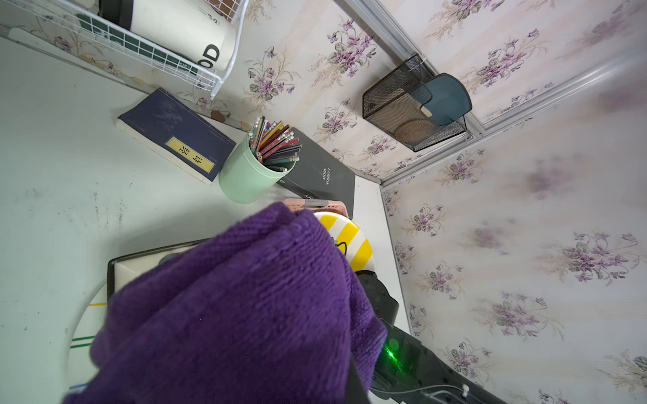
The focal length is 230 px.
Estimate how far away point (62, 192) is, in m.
0.343
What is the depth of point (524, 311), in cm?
65.0
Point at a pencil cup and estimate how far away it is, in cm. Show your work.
Position in the image: (246, 178)
Edge pixels: (229, 156), (271, 186)
Apparent span = sqrt((271 - 229)^2 + (186 - 156)^2) = 52 px
Real span: about 10.1 cm
Distance = focal length * real span / apparent span = 230 * 10.1 / 52 = 44.7 cm
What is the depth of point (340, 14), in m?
0.432
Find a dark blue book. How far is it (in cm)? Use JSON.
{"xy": [160, 122], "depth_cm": 45.7}
